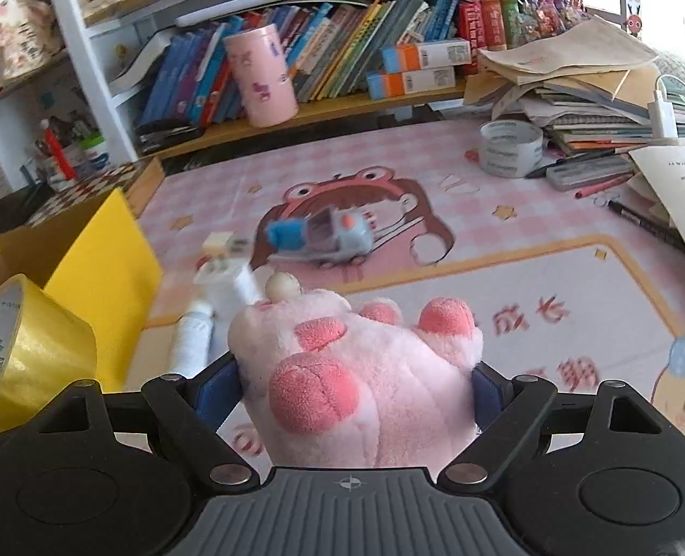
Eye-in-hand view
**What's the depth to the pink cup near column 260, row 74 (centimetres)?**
55.1cm

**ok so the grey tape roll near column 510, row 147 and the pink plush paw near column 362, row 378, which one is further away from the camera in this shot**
the grey tape roll

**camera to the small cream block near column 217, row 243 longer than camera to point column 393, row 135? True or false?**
false

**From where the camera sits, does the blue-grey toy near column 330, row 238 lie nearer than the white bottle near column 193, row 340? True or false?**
false

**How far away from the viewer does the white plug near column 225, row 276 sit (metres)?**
0.318m

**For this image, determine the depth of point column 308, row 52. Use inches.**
23.8in

